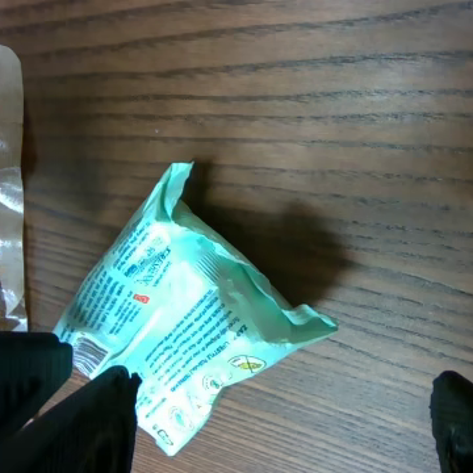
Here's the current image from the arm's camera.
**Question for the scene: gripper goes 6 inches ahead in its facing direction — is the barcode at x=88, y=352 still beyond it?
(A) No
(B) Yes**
A

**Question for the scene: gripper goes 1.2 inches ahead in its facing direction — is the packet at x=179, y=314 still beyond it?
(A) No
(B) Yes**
B

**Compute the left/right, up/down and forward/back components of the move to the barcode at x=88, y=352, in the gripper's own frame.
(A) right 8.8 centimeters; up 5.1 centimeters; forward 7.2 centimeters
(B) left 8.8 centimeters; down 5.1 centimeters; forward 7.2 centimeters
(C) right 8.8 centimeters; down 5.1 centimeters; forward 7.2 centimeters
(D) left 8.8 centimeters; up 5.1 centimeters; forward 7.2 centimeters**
B

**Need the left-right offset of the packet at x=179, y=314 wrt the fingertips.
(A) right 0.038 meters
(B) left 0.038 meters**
B

